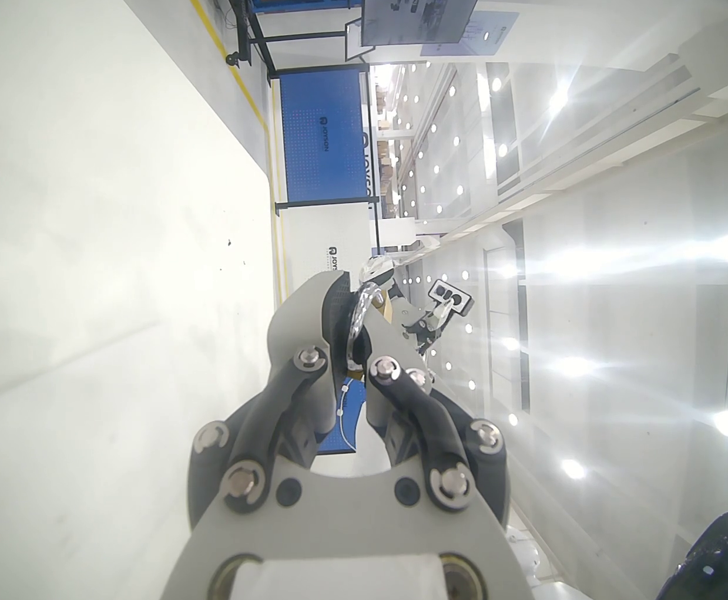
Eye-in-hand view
Input: Along the viewing direction, how far away is the surface at [567, 260]?
Output: The scene depth at the surface at [567, 260] is 3.39 metres.
Input: For this image, determine the depth of the surface at [482, 34].
Output: The surface at [482, 34] sits 2.68 metres from the camera.
Input: camera distance: the surface at [449, 97] less than the surface at [606, 347]? (Y/N)
Output: N.
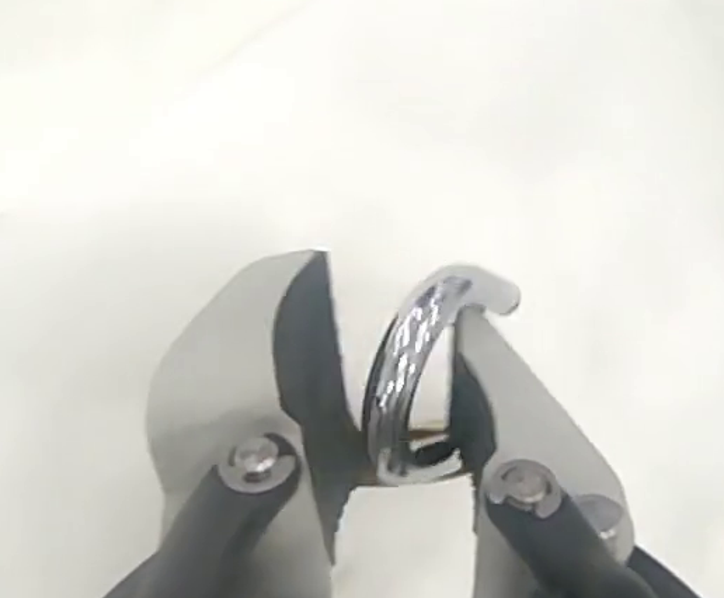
Input: Along the viewing direction, how far away is the surface at [582, 327]?
Output: The scene depth at the surface at [582, 327] is 0.20 metres.
Input: For this image, determine the depth of the surface at [592, 560].
Output: The surface at [592, 560] sits 0.08 metres from the camera.
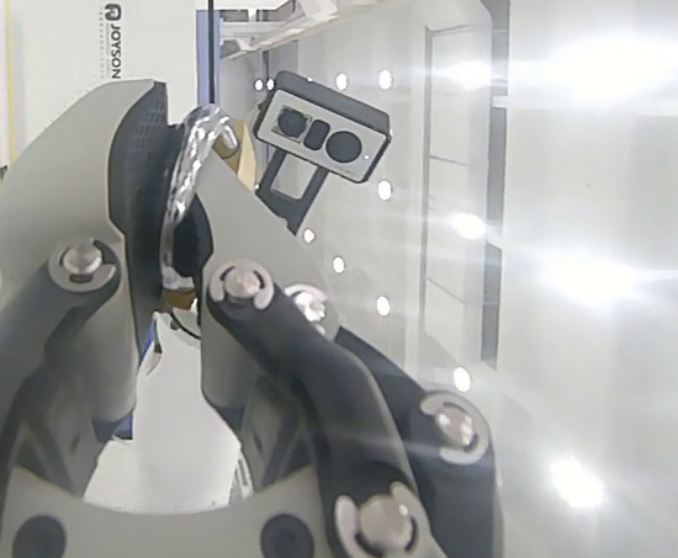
Input: Along the viewing direction, how far away is the surface at [639, 403]?
Output: The scene depth at the surface at [639, 403] is 3.95 metres.
Input: For this image, determine the depth of the surface at [620, 104].
Output: The surface at [620, 104] sits 3.63 metres from the camera.
